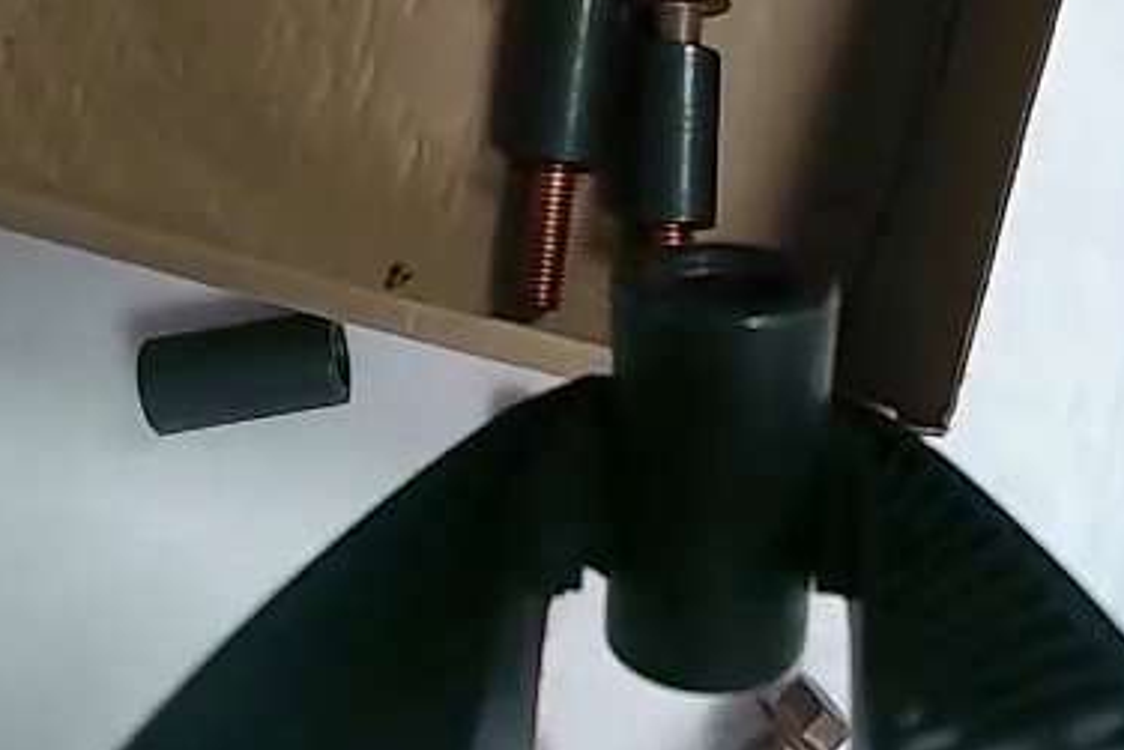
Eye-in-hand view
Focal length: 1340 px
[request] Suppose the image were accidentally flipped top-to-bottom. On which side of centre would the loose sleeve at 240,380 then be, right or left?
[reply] left
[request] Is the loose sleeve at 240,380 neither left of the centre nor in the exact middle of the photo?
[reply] no
